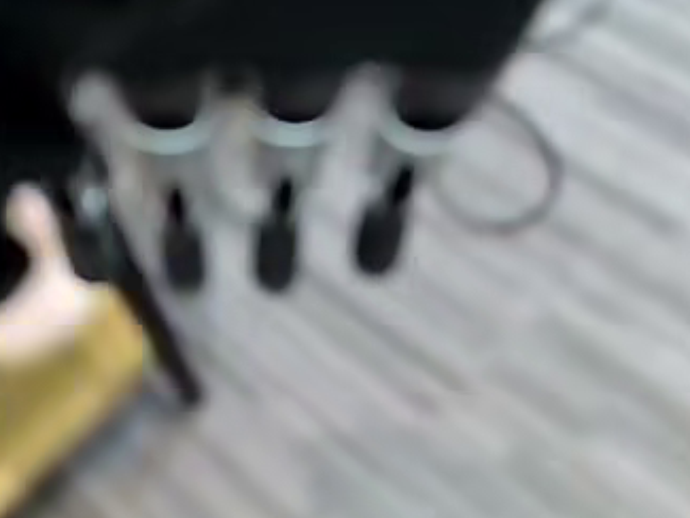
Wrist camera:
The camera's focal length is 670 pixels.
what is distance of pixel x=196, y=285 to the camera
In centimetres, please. It's 17.2 cm away.
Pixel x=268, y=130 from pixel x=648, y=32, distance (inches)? 40.5 in or so.
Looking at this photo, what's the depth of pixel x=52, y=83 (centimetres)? It's 7.0 cm away.
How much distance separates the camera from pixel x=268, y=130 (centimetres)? About 14.2 cm from the camera.
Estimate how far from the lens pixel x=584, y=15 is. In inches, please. Estimated at 42.1 in.
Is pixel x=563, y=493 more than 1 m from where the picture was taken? no
